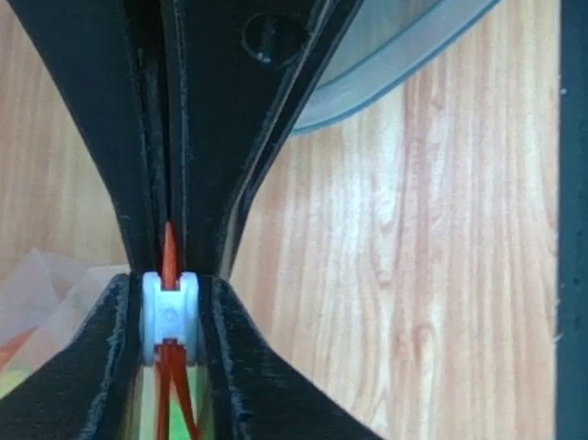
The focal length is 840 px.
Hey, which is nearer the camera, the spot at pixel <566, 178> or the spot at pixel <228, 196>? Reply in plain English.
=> The spot at pixel <228, 196> sits closer.
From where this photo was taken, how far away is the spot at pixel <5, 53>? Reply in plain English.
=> I'd estimate 37.5 cm.
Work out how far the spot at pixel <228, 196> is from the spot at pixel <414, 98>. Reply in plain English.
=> Best guess: 26.8 cm.
